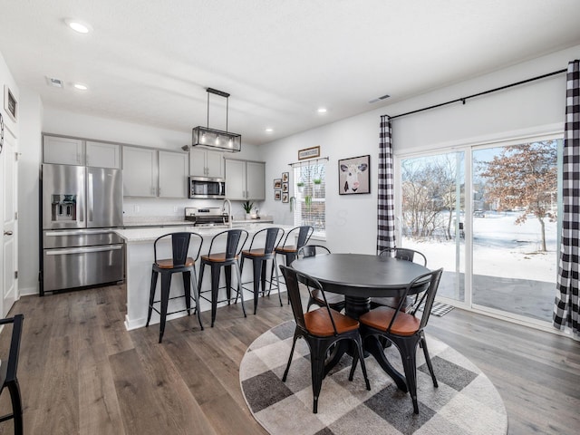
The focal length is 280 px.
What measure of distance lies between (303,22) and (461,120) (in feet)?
7.56

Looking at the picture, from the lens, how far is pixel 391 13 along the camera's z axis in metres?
2.26

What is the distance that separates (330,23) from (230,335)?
2.97 metres

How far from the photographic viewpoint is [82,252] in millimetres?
4219

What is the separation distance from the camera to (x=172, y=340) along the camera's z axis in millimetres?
2695

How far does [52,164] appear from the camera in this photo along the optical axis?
402cm

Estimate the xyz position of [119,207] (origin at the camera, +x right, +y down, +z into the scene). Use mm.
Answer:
(-2733, -167, 4531)

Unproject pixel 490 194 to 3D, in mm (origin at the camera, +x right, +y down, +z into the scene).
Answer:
(2360, -272, 3330)

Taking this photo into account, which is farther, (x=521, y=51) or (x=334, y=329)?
(x=521, y=51)

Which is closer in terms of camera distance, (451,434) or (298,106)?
(451,434)

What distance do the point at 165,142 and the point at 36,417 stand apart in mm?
4800

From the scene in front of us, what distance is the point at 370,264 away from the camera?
2.45m

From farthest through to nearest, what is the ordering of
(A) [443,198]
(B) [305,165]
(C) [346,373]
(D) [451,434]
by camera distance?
(B) [305,165]
(A) [443,198]
(C) [346,373]
(D) [451,434]

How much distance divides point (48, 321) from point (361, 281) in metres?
3.43

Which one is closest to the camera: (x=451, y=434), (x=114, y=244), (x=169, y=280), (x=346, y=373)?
(x=451, y=434)

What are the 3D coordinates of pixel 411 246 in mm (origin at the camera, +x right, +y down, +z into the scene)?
(1775, 429, 4125)

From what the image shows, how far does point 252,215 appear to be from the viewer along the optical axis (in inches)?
259

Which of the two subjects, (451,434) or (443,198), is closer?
(451,434)

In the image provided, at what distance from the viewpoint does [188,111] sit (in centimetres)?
445

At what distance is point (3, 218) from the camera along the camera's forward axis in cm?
295

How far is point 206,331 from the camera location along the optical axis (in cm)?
288

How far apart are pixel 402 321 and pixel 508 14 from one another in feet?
8.35

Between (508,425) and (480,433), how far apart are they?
0.21m
